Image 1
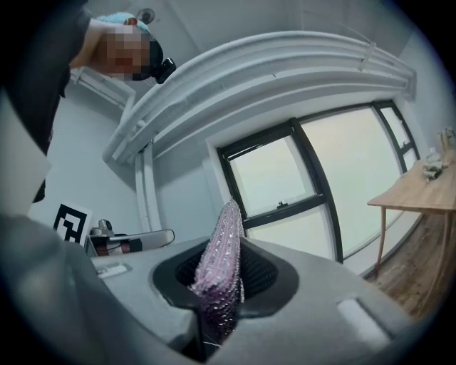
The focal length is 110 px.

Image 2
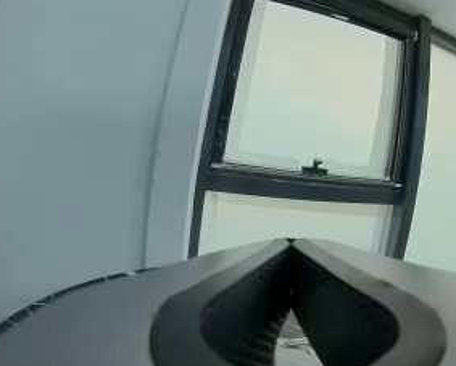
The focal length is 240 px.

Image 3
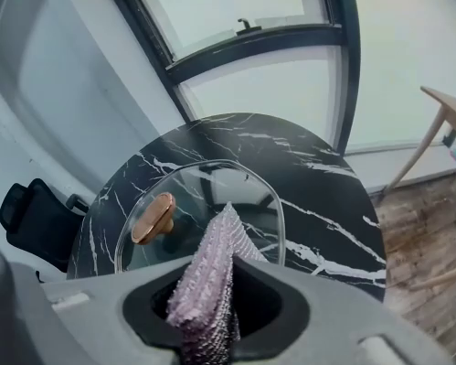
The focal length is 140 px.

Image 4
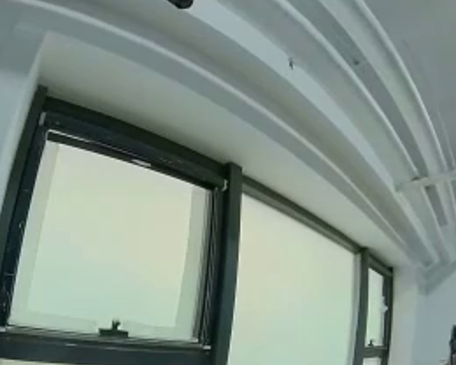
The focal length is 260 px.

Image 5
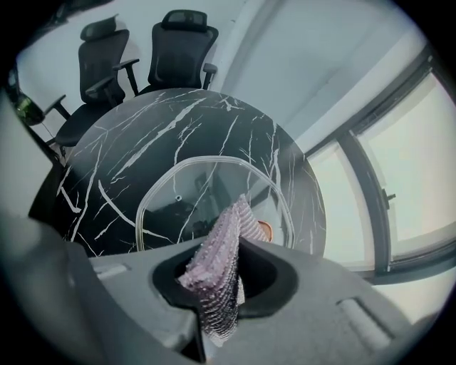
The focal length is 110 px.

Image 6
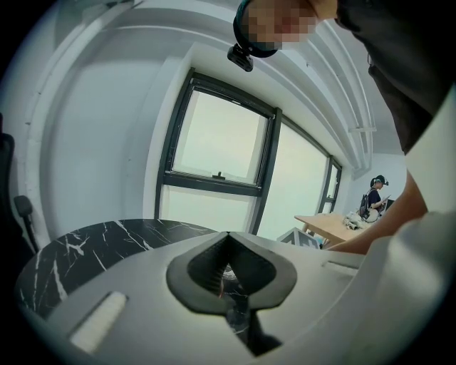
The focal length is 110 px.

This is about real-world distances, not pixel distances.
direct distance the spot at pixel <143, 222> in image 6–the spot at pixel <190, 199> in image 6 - 467 mm
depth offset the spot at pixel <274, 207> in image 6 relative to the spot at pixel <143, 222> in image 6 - 805 mm
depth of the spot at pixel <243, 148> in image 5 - 280 mm
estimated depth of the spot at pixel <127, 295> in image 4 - 882 mm
